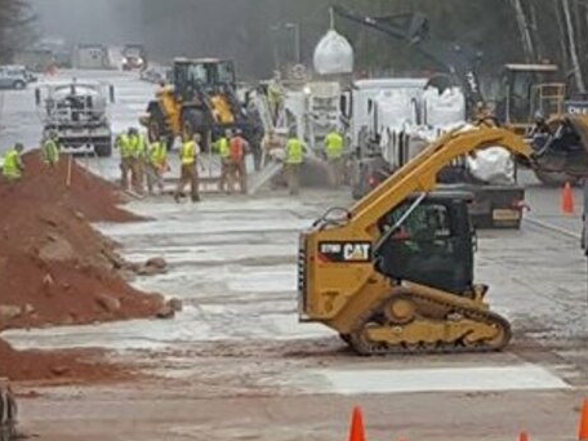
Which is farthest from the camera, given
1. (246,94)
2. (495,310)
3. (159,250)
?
(246,94)

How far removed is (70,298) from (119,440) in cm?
1063

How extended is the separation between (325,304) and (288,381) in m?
1.75

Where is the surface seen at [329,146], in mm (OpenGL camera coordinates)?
(1025, 2144, -54840)

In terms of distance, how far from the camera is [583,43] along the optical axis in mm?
71413

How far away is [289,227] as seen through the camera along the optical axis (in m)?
42.6

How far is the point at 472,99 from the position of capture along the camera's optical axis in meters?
54.1

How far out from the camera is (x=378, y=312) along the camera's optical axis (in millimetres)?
23076

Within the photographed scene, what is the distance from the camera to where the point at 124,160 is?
2179 inches

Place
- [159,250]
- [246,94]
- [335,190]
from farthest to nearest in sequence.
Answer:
[246,94]
[335,190]
[159,250]

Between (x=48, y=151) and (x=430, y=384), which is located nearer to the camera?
(x=430, y=384)

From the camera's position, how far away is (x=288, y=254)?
3653cm

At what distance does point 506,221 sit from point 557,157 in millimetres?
9693

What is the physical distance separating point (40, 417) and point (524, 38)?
5956 cm

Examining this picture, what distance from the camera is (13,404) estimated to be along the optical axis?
17617mm

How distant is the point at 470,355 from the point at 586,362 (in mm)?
1461

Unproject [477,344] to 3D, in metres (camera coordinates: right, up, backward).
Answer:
(2.26, -1.53, -23.29)

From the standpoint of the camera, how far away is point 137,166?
180ft

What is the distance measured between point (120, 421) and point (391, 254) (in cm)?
537

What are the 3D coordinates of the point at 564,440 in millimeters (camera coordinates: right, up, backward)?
(2467, -2008, -17301)

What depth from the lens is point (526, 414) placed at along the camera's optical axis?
18.8m

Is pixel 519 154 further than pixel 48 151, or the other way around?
pixel 48 151

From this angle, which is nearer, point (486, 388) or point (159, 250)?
point (486, 388)
